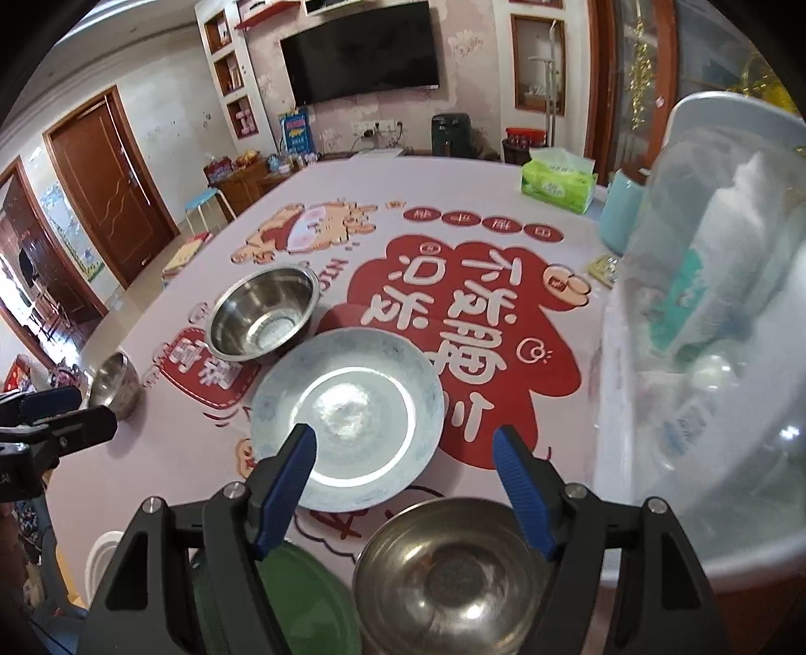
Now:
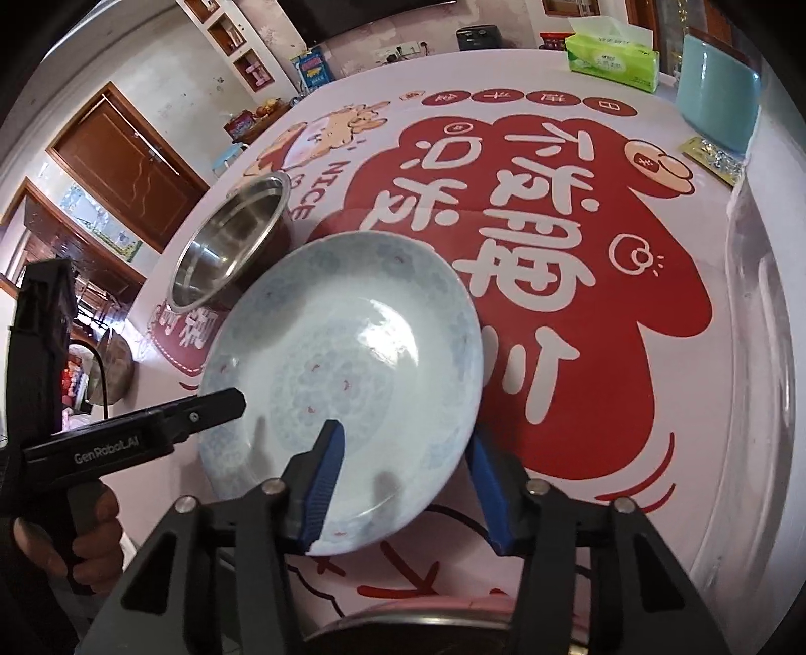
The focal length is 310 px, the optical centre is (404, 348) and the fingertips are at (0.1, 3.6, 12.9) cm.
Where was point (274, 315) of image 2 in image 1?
[306, 374]
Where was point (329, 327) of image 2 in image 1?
[347, 385]
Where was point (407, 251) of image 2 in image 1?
[400, 345]
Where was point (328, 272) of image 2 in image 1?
[347, 350]
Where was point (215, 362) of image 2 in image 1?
[261, 400]
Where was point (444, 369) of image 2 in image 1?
[420, 413]
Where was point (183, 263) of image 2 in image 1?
[216, 317]
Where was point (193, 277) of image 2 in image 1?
[223, 331]
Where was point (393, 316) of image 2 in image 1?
[389, 381]
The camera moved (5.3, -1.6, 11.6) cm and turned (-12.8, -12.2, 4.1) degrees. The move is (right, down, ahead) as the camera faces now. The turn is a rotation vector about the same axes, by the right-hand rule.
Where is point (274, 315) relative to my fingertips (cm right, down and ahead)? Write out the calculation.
Same point in image 1: (306, 374)
Lens distortion: small
With the camera's turn undone = (306, 374) rotated by (12.8, 12.2, -4.1) degrees = (375, 309)
Parallax in x = 375 - 274 = 101 px
Pixels from centre = 375 - 404 = -29 px
Depth = (focal length * move right - pixels from centre * move ahead) / parallax = (310 * 5.3 - (-29) * 11.6) / 101 = (1643 - (-336.4)) / 101 = 1979.4 / 101 = 19.6 cm
Right of the camera: about -8.8 cm
Down from the camera: about -2.2 cm
Offset = (right, down, depth) - fingertips = (-8.8, -2.2, 19.6) - (0.1, 3.6, 12.9) = (-8.9, -5.8, 6.7) cm
Between the fingers? no
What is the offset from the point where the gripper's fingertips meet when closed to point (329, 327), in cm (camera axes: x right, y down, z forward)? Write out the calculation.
Same point in image 1: (347, 385)
Lens distortion: small
With the camera's turn undone = (347, 385) rotated by (12.8, 12.2, -4.1) degrees = (414, 317)
Parallax in x = 414 - 329 = 85 px
Pixels from centre = 414 - 404 = 10 px
Depth = (focal length * move right - pixels from centre * move ahead) / parallax = (310 * 5.3 - 10 * 11.6) / 85 = (1643 - 116) / 85 = 1527 / 85 = 18.0 cm
Right of the camera: about -4.5 cm
Down from the camera: about -1.2 cm
Offset = (right, down, depth) - fingertips = (-4.5, -1.2, 18.0) - (0.1, 3.6, 12.9) = (-4.6, -4.8, 5.1) cm
Between the fingers? no
